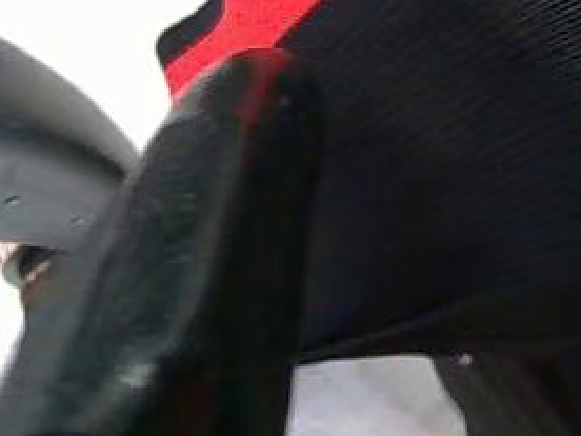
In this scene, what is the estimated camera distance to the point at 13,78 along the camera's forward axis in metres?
0.364

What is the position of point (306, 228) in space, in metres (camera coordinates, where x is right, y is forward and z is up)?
(0.002, 0.079, -0.001)

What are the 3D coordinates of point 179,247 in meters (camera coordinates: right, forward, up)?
(-0.007, 0.063, -0.002)

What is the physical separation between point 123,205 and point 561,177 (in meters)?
0.051

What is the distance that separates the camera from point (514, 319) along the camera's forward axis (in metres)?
0.105

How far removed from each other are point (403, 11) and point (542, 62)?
0.059ft

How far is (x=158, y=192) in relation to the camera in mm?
67

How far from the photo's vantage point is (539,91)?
0.302 feet

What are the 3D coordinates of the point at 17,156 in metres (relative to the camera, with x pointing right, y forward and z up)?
(-0.107, 0.363, 0.026)

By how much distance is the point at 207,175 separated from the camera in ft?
0.223

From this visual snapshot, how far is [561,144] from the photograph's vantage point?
3.66 inches

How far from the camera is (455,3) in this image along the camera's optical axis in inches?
3.68

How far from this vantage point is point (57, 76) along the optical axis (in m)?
0.402

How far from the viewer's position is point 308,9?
0.113 m

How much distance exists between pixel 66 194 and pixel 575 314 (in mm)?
327
